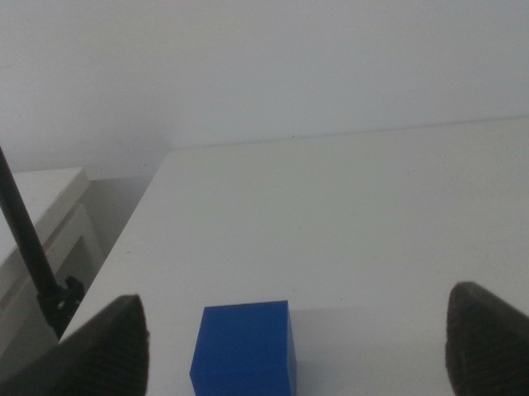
Q1. Which way, up or down in the wrist camera picture, should the jaws move so they point straight at the small deep-blue cube at (244, 363)?
A1. down

Q2. How much lateral travel brings the tool tip in line with the small deep-blue cube at (244, 363)? [centimetres] Number only. Positive means right.
A2. -2.5

Q3. tcp to the small deep-blue cube at (244, 363) along the approach axis, how far
[centimetres] Number only.
A3. 11.2

